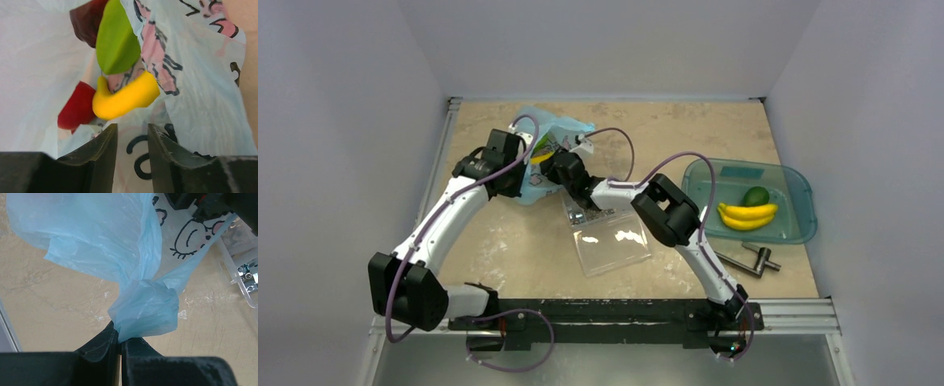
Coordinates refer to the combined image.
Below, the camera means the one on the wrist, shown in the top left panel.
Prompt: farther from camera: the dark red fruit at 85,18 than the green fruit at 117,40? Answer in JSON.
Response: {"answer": true}

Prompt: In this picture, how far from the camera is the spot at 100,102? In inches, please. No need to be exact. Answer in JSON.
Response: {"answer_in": 8}

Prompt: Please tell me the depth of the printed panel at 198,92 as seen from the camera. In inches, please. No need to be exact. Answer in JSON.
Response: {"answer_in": 4}

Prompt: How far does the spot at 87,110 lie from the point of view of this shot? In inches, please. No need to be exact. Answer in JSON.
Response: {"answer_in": 9}

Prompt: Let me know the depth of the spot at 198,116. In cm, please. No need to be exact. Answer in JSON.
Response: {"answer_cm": 11}

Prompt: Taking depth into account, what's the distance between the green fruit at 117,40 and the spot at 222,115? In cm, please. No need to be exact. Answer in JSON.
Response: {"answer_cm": 13}

